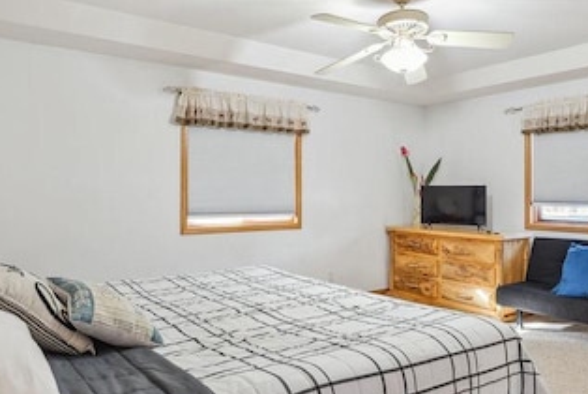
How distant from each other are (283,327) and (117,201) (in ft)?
7.95

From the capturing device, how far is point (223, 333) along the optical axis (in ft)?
6.73

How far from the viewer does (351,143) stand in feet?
18.0

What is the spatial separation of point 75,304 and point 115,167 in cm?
250

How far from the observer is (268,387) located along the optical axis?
1473 millimetres

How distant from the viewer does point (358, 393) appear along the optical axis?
1.60m

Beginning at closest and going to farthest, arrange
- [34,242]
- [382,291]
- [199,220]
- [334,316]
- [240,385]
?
[240,385], [334,316], [34,242], [199,220], [382,291]

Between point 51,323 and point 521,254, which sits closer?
point 51,323

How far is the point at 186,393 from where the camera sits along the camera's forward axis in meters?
1.38

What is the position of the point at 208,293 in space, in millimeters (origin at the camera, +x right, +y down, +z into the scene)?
(-458, 521, 2808)

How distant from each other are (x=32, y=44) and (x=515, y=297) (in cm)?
425

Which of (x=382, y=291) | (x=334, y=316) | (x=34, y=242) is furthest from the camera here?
(x=382, y=291)

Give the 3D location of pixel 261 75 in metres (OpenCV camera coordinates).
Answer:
(-0.29, -1.10, 4.64)

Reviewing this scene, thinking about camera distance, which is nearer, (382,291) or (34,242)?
(34,242)

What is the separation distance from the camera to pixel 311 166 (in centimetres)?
520

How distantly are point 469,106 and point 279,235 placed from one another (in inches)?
102

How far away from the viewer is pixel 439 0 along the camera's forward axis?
10.9 feet

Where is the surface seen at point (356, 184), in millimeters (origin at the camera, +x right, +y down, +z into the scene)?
(689, -134, 5547)

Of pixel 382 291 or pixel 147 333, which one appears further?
pixel 382 291

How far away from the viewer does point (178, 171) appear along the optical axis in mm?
4369

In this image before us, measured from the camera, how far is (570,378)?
336 cm

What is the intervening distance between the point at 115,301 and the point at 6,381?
2.34ft

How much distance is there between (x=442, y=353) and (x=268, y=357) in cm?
63
